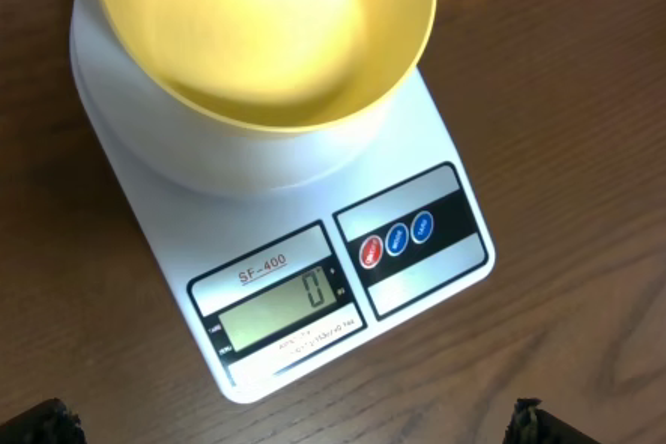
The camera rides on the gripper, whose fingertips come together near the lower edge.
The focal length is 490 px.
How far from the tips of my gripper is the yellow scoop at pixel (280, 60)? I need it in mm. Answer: 164 mm
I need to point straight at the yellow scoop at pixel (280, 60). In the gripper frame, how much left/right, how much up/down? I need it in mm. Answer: 8 mm to the left, then 58 mm up
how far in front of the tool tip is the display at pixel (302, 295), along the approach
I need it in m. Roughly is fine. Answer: 0.12 m
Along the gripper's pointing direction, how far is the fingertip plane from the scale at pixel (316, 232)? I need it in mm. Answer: 137 mm
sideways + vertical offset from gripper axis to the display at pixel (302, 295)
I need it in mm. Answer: 2 mm to the right, then 39 mm down
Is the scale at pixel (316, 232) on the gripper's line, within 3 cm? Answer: yes
